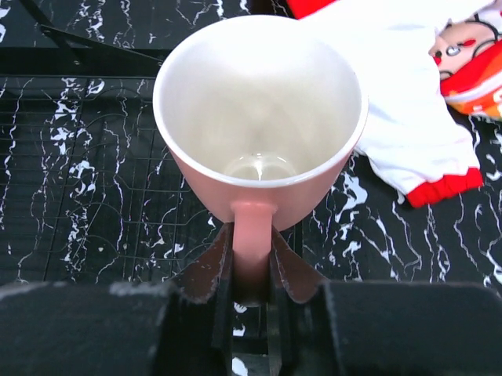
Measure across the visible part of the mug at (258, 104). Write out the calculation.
Actual span: about 8.9 cm
Endpoints: (215, 23), (313, 208)
Span in the image = sqrt((313 - 215)^2 + (208 - 23)^2) = 209 px
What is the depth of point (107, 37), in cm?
41.3
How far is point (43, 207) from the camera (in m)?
0.35
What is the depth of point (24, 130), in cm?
37.6
